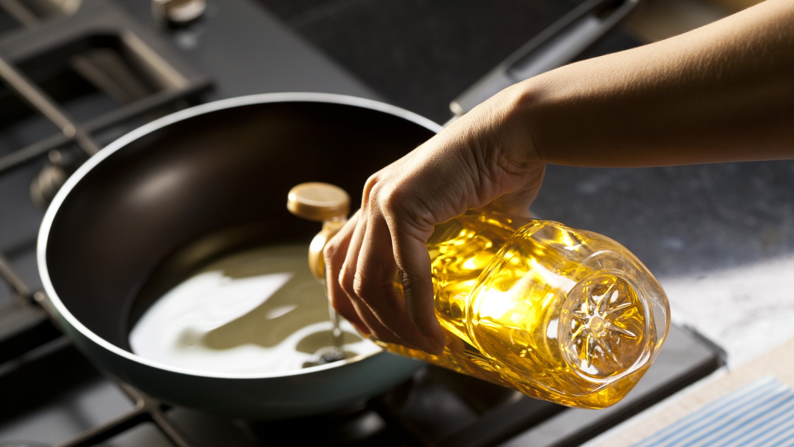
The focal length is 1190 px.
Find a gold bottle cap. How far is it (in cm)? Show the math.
Position in the image: (317, 201)
Edge pixels: (287, 199), (349, 203)
Apparent span = sqrt((349 - 287)^2 + (203 - 199)^2) = 62 px
Real span: about 3.9 cm
Depth = focal length * real span / apparent span = 1190 * 3.9 / 62 = 74.9 cm
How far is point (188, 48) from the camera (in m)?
1.049
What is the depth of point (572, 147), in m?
0.596
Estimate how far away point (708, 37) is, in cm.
54.9
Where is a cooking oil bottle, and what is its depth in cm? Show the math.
Position in the image: (538, 308)
Edge pixels: (293, 209), (658, 349)
Apparent span = sqrt((658 - 293)^2 + (349 - 209)^2) = 391 px
Real span: about 20.6 cm
Depth = focal length * real span / apparent span = 1190 * 20.6 / 391 = 62.7 cm
